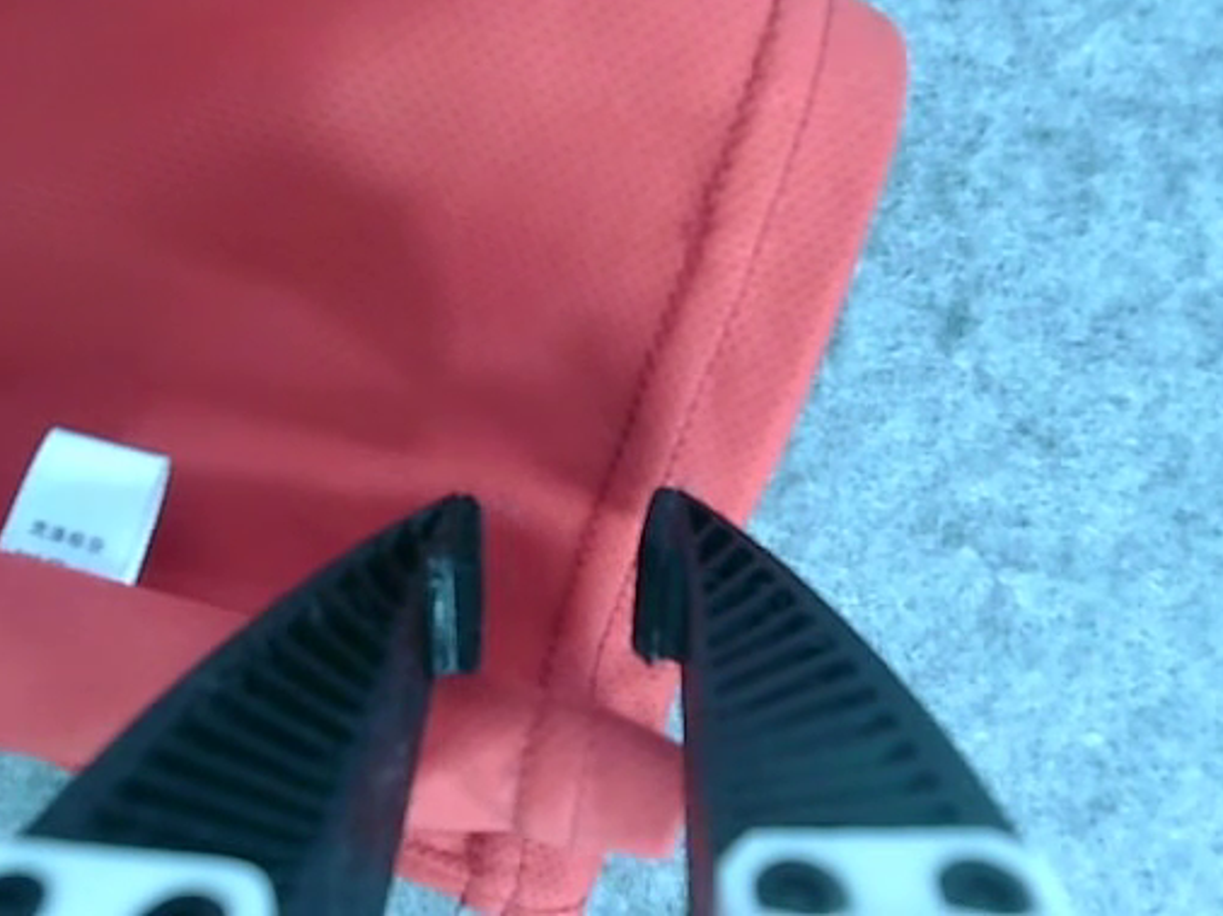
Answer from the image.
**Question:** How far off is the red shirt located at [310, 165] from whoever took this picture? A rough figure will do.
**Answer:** Estimated at 13 centimeters.

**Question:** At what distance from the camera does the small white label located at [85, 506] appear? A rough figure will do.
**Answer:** 13 centimeters or so.

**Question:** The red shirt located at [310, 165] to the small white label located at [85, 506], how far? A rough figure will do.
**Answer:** I get 5 centimeters.

